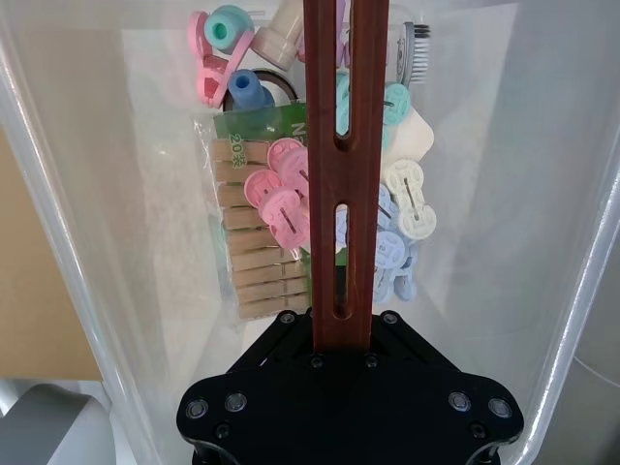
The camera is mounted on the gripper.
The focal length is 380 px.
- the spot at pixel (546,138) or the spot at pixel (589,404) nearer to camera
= spot at pixel (546,138)
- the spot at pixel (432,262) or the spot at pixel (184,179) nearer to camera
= spot at pixel (184,179)
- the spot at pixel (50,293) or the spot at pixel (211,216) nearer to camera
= spot at pixel (211,216)
